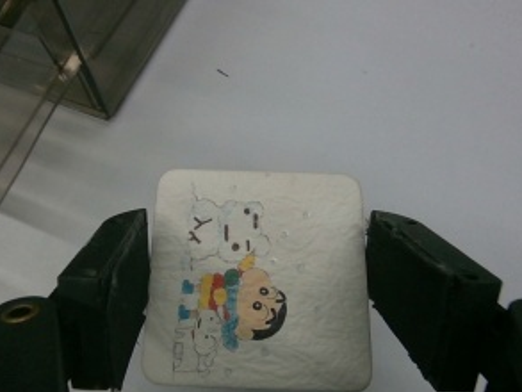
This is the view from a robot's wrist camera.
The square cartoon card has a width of 4.8 cm.
